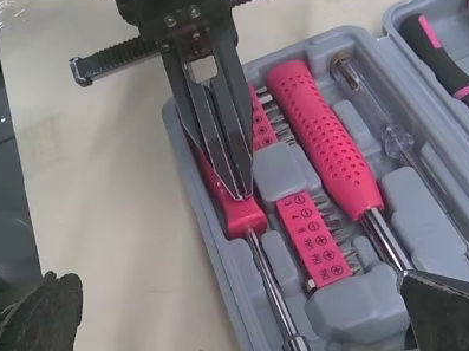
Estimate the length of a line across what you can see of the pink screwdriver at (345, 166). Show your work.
Physical size ≈ 2.1 cm
Opposite edges: (322, 180), (363, 157)
Size in pixels = √((363 − 322)² + (180 − 157)²) = 47 px
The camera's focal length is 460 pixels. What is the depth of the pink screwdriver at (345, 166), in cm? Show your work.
Distance from the camera = focal length × physical size ÷ size in pixels = 460 × 2.1 ÷ 47 = 20.6 cm
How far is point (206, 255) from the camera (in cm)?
22.3
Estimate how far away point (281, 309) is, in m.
0.188
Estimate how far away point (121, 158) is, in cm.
26.9
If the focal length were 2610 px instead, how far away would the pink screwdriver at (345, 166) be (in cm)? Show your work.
Distance from the camera = focal length × physical size ÷ size in pixels = 2610 × 2.1 ÷ 47 = 116.6 cm
